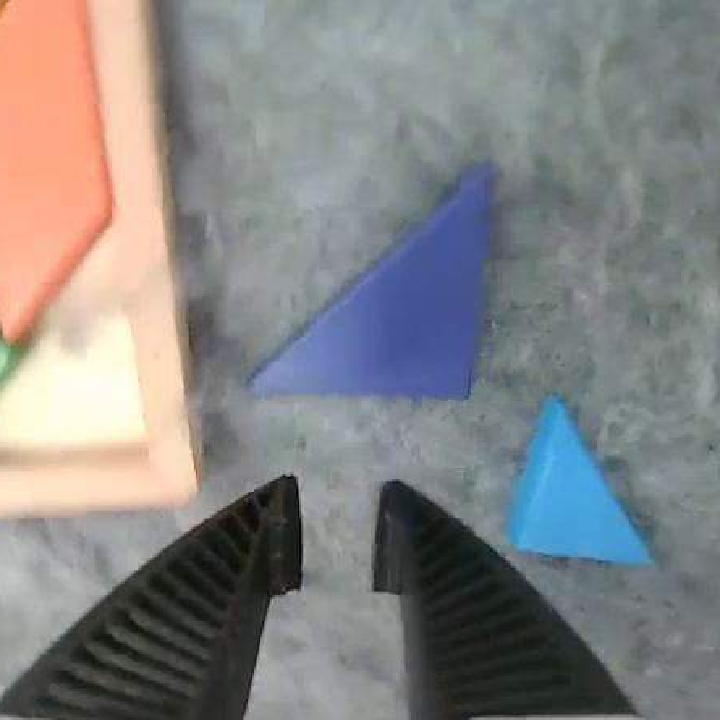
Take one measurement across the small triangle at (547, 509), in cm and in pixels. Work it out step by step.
Physical size ≈ 2.4 cm
Endpoints: (508, 532), (602, 478)
Apparent size = √((602 − 508)² + (532 − 478)²) = 108 px
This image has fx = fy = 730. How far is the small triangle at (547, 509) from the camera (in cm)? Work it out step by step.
Depth = focal length × physical size ÷ apparent size = 730 × 2.4 ÷ 108 = 16.2 cm
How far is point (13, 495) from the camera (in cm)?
16.2
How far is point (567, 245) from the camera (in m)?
0.154
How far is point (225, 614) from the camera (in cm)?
9.6
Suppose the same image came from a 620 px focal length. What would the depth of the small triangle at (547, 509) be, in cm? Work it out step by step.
Depth = focal length × physical size ÷ apparent size = 620 × 2.4 ÷ 108 = 13.8 cm
